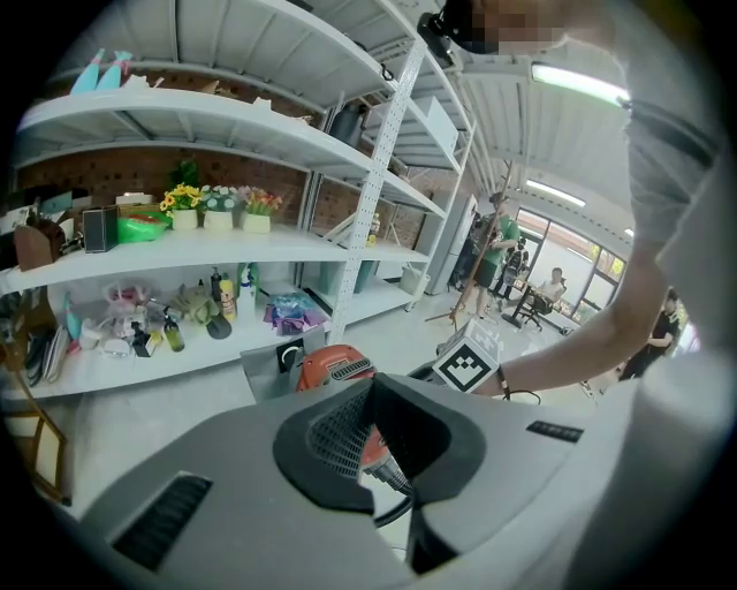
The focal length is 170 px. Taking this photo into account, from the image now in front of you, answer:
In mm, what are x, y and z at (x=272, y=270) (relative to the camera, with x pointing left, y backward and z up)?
(710, -1171, 159)

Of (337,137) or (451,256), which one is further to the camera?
(451,256)

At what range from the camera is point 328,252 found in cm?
74.1

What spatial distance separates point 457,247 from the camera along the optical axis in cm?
226.7

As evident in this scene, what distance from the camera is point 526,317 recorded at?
9.821 ft

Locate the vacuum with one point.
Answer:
(335, 367)

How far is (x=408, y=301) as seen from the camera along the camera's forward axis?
1.674m

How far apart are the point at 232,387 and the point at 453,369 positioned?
894 mm

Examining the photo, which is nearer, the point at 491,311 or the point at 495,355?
the point at 495,355

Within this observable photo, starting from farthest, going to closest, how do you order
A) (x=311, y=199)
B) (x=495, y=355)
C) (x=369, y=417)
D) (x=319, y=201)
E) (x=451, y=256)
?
(x=451, y=256) > (x=319, y=201) > (x=311, y=199) > (x=495, y=355) > (x=369, y=417)

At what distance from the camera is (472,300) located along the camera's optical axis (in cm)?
297.1

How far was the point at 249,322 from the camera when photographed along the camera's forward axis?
2.431 ft

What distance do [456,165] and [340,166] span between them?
3.302ft

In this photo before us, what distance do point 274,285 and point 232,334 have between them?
552 mm

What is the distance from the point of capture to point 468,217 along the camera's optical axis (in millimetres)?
2057

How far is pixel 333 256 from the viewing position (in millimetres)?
764

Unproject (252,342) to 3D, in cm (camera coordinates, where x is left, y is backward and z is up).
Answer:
(51.0, -66.2, -22.2)

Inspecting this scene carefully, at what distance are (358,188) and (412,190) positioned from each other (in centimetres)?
57.7
